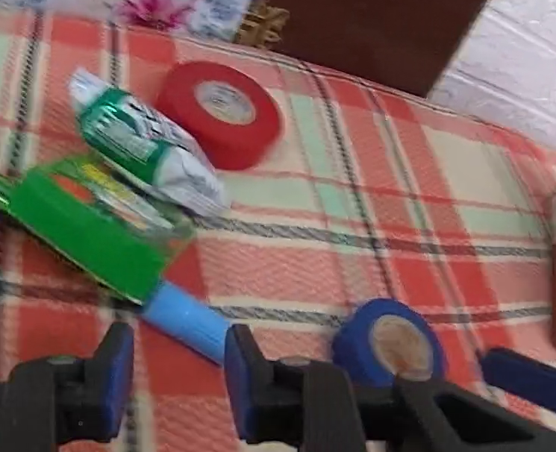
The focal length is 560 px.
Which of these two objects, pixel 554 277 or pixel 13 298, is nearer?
pixel 13 298

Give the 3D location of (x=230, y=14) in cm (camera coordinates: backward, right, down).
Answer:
(-38.6, -3.1, -15.4)

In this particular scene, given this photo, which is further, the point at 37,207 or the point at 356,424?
the point at 37,207

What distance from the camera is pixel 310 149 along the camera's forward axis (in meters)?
0.34

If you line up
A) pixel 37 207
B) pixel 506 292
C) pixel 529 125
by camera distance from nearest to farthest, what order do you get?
1. pixel 37 207
2. pixel 506 292
3. pixel 529 125

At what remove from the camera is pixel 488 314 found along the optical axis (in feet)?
1.08

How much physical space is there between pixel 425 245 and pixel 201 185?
0.16 meters

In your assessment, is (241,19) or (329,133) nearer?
(329,133)

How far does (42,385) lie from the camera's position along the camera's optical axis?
0.284 feet

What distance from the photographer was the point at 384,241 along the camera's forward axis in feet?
1.06

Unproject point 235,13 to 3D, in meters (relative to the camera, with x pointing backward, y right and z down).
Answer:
(-0.386, -0.028, -0.155)

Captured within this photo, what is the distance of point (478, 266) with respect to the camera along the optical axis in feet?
1.16

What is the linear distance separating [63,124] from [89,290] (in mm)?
95

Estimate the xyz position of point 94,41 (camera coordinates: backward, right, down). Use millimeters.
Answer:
(-312, -109, -113)

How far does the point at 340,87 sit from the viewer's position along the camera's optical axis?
1.343ft

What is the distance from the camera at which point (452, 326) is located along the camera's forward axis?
0.31 metres

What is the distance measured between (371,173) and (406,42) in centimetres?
16.0

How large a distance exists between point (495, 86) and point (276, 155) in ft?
1.16

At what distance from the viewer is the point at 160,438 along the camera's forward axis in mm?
185

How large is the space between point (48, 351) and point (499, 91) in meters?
0.54

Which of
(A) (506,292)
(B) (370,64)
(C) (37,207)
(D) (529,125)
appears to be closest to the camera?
(C) (37,207)

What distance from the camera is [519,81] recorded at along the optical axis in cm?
56.5

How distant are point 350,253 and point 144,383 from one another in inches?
5.65
